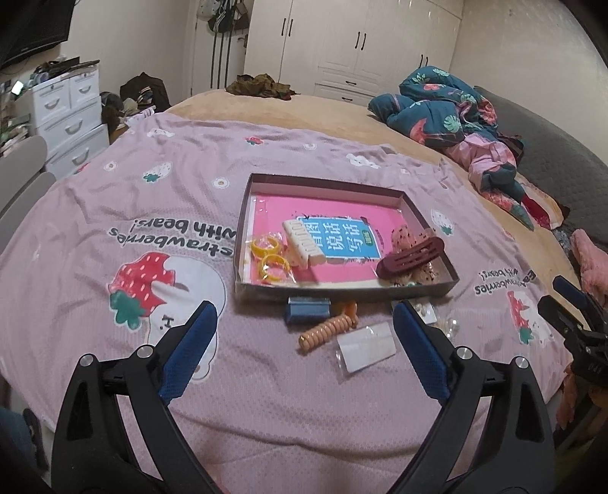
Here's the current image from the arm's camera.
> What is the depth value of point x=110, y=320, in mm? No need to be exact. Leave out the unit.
182
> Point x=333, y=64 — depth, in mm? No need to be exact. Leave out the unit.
2008
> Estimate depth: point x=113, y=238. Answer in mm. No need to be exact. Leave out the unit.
264
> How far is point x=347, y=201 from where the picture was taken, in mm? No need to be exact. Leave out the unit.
435
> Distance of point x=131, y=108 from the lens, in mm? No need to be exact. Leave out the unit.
1179
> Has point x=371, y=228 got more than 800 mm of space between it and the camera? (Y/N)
N.
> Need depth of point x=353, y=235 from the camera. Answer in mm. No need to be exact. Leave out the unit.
361
